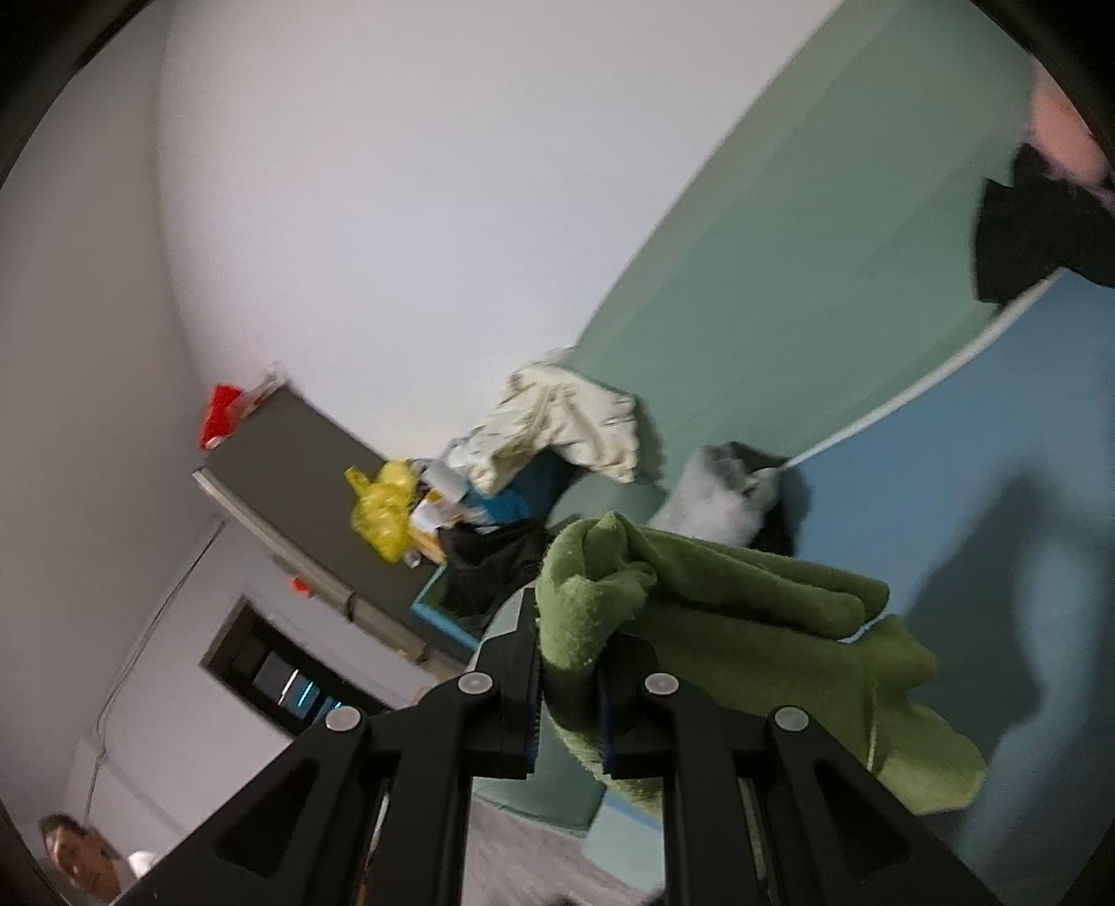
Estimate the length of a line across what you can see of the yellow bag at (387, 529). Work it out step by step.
True size ≈ 31.4 cm
Opposite edges: (380, 470), (391, 562)
Size in pixels = sqrt((391 - 380)^2 + (562 - 470)^2) = 93 px
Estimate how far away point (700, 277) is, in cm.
53.5
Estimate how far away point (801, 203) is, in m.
0.400
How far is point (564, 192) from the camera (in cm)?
56.4
